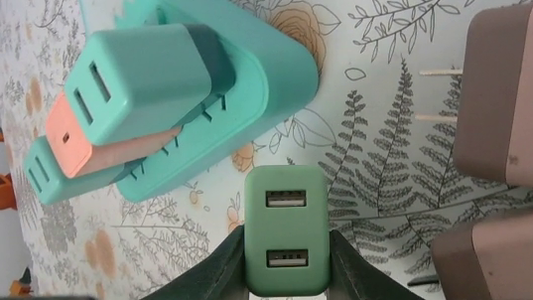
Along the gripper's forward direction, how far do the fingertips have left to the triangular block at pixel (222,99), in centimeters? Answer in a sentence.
Along the gripper's pointing direction, the triangular block at pixel (222,99) lies ahead of the fingertips by 4.5 centimeters.
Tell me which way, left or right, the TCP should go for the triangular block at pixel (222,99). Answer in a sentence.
In this image, the triangular block at pixel (222,99) sits on the gripper's left.
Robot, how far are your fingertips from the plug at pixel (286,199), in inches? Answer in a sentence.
Distance from the claw tips to the plug at pixel (286,199) is estimated at 1.3 inches.
